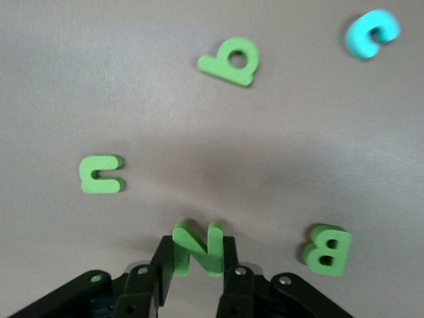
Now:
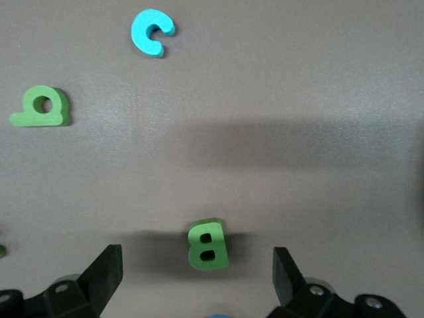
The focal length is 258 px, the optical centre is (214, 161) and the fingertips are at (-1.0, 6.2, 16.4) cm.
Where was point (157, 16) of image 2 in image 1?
[388, 19]
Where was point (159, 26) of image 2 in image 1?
[385, 30]
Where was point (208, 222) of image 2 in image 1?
[338, 229]
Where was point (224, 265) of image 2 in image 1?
[337, 274]
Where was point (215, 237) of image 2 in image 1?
[341, 246]
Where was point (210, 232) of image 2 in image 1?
[338, 240]
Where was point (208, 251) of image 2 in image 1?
[328, 256]
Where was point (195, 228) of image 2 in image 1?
[326, 232]
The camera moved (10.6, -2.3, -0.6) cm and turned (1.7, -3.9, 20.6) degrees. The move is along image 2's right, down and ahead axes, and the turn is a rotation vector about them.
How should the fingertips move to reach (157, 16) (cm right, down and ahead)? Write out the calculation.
Same point in image 1: (388, 19)
Lens distortion: small
Corrected for the turn = (388, 19) rotated by (-1.7, 3.9, -20.6) degrees = (348, -33)
Shift in x = 348 - 157 = 191 px
Pixels from centre = 348 - 214 = 134 px
Depth = (focal length * move right - pixels from centre * move ahead) / shift = (258 * 10.6 - 134 * (-0.6)) / 191 = (2734.8 - (-80.4)) / 191 = 2815.2 / 191 = 14.7 cm
Right of the camera = (x - centre x) * depth / focal length = (157 - 214) * 14.7 / 258 = -3.2 cm
Down from the camera = (y - centre y) * depth / focal length = (16 - 161) * 14.7 / 258 = -8.3 cm
Offset = (right, down, depth) - fingertips = (-3.2, -8.3, 14.7) - (-1.0, 6.2, 16.4) = (-2.2, -14.5, -1.7) cm
Between the fingers? no
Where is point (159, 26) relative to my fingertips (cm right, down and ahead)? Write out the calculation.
Same point in image 1: (385, 30)
Lens distortion: small
Corrected for the turn = (385, 30) rotated by (-1.7, 3.9, -20.6) degrees = (349, -22)
Shift in x = 349 - 159 = 190 px
Pixels from centre = 349 - 214 = 135 px
Depth = (focal length * move right - pixels from centre * move ahead) / shift = (258 * 10.6 - 135 * (-0.6)) / 190 = (2734.8 - (-81)) / 190 = 2815.8 / 190 = 14.8 cm
Right of the camera ~ -3.1 cm
Down from the camera ~ -7.9 cm
Offset = (right, down, depth) - fingertips = (-3.1, -7.9, 14.8) - (-1.0, 6.2, 16.4) = (-2.1, -14.1, -1.6) cm
Between the fingers? no
